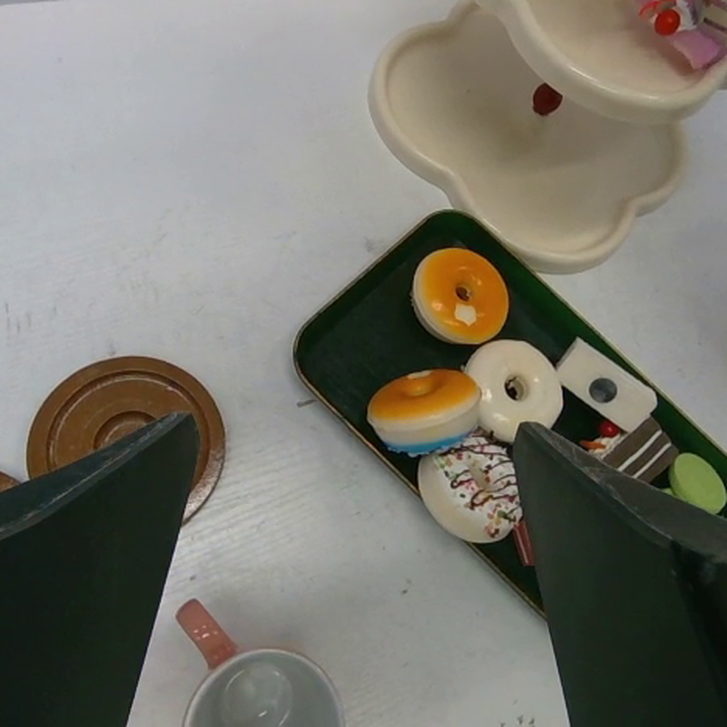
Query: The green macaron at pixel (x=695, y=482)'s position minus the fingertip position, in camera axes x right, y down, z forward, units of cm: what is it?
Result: [22.9, 6.7, 27.2]
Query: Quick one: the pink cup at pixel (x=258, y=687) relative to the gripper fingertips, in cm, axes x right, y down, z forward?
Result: [-5.0, 13.7, 13.7]
